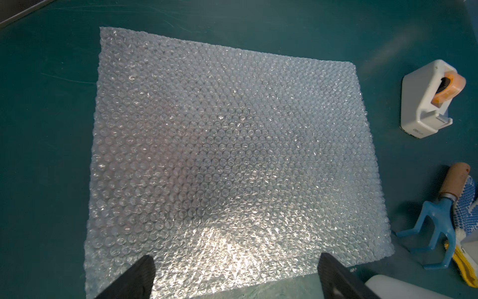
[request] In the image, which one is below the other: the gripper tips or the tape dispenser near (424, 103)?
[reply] In the image, the gripper tips are below the tape dispenser near (424, 103).
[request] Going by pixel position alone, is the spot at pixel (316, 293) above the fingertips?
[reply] No.
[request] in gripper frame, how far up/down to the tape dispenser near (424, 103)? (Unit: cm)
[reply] The up/down move of the end effector in its own frame that lines it up with the tape dispenser near (424, 103) is 3.4 centimeters up.
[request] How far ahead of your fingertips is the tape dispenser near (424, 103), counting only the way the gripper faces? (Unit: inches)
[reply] Roughly 8.5 inches ahead of the tips.
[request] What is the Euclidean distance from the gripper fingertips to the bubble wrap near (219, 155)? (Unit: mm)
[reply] The fingertips are 127 millimeters from the bubble wrap near (219, 155).
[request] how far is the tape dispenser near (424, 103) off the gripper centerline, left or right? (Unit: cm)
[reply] About 30.7 centimeters to the right.
